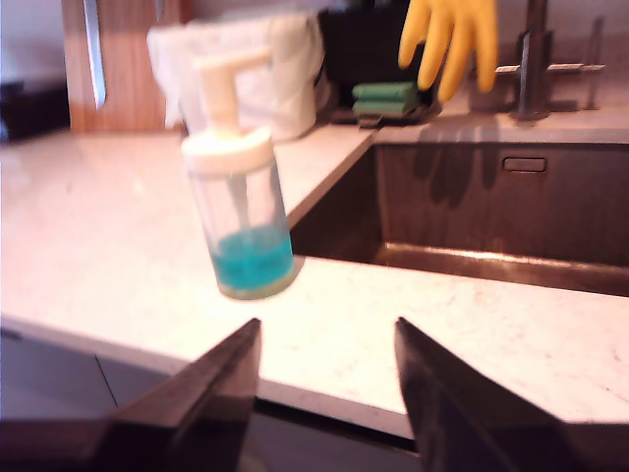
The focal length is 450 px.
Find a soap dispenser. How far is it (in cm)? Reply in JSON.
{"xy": [230, 159], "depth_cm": 27.6}
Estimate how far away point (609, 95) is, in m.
0.667
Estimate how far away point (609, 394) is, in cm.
22.3
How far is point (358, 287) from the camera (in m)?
0.327
